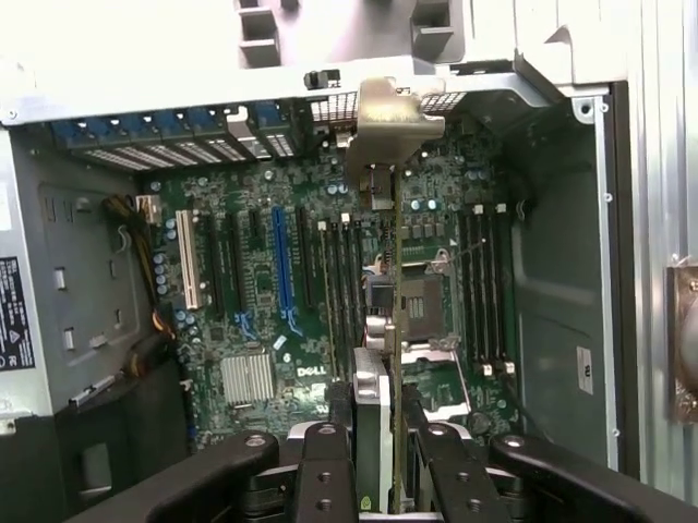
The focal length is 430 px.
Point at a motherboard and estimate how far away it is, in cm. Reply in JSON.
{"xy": [273, 258], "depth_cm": 38.7}
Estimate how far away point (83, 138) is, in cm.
26.8
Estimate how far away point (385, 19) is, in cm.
38.9
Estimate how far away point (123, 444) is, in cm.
27.7
